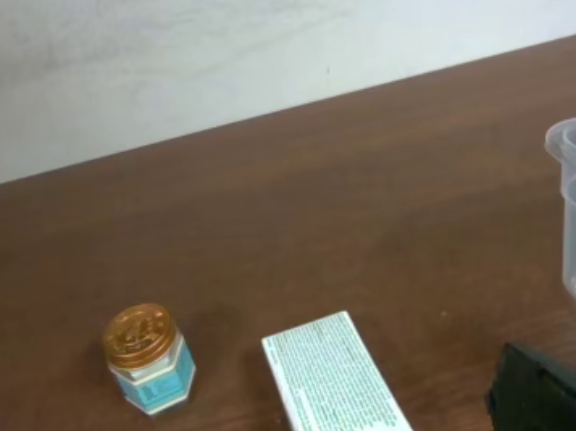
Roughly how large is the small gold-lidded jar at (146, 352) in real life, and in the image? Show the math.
True size ≈ 5.9 cm
Endpoints: (125, 309), (171, 403)
Apparent size = √((171 − 125)² + (403 − 309)²) = 105 px
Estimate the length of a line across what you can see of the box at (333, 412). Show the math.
True size ≈ 4.7 cm
Endpoints: (291, 427), (389, 393)
Apparent size = √((389 − 291)² + (427 − 393)²) = 104 px
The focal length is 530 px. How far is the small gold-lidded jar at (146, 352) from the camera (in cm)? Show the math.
Depth = focal length × true size / apparent size = 530 × 5.9 / 105 = 29.8 cm
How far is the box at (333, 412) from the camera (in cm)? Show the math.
Depth = focal length × true size / apparent size = 530 × 4.7 / 104 = 24.0 cm
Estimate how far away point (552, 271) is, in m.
0.319
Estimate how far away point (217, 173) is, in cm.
53.1
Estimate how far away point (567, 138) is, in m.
0.265
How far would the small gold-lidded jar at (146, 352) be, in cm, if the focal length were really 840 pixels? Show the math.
Depth = focal length × true size / apparent size = 840 × 5.9 / 105 = 47.2 cm
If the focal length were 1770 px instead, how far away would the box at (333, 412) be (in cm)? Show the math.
Depth = focal length × true size / apparent size = 1770 × 4.7 / 104 = 80.0 cm
